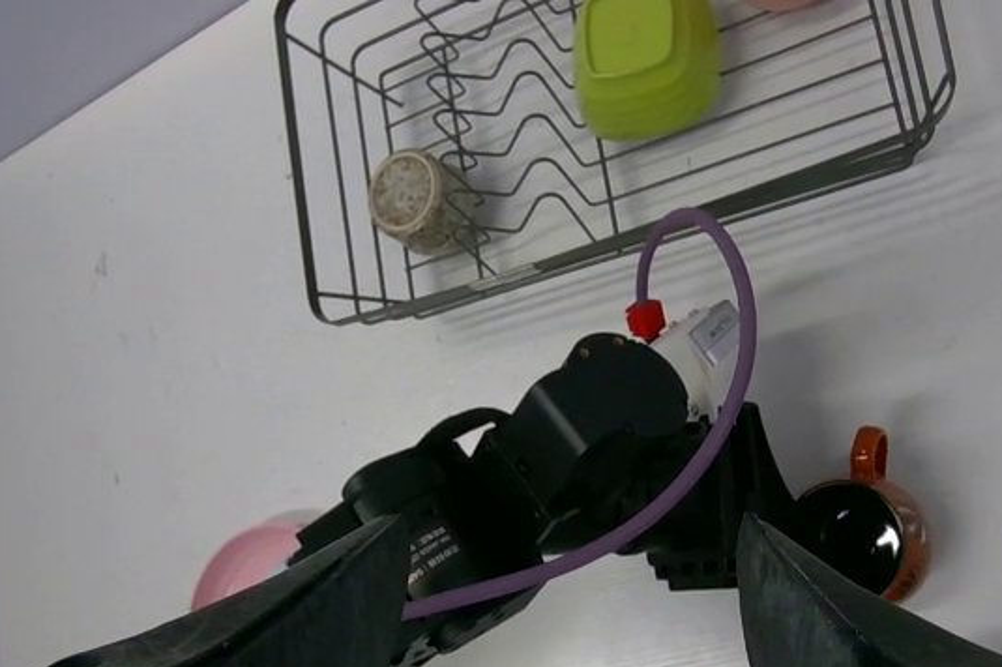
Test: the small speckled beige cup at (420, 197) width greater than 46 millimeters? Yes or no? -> yes
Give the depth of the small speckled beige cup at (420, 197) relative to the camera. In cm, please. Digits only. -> 52.5
